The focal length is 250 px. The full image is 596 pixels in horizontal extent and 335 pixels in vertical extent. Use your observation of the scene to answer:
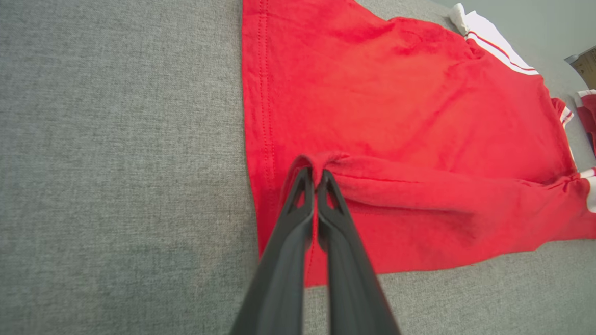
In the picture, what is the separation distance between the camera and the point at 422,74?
0.221 metres

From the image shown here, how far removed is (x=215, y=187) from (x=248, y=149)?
28mm

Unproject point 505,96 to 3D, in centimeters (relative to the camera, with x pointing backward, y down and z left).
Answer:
(-25.5, -7.7, -22.5)

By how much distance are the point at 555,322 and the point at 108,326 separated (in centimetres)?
35.2

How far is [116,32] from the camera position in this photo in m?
0.145

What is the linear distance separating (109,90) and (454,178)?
9.10 inches

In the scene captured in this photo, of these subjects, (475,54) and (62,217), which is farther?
(475,54)

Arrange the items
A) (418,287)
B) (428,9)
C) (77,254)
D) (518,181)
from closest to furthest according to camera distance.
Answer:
(77,254)
(418,287)
(518,181)
(428,9)

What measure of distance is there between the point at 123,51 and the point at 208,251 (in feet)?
0.409

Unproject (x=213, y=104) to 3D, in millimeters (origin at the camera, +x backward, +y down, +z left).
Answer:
(-151, -38, 51)

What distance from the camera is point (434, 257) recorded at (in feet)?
0.586

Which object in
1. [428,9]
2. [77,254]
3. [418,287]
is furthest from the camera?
[428,9]

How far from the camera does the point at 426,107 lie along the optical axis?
212 mm

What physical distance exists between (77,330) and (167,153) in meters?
0.088

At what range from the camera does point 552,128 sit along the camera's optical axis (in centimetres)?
27.7

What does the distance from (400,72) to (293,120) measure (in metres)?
0.117

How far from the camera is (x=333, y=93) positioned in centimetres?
18.1

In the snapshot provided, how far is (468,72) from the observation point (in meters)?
0.240

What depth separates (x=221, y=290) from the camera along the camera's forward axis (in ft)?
0.418

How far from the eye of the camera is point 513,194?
0.195 meters

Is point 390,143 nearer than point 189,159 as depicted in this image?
No

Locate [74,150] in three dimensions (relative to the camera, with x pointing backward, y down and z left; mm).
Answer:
(-122, -8, 110)

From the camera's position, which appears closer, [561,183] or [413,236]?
[413,236]
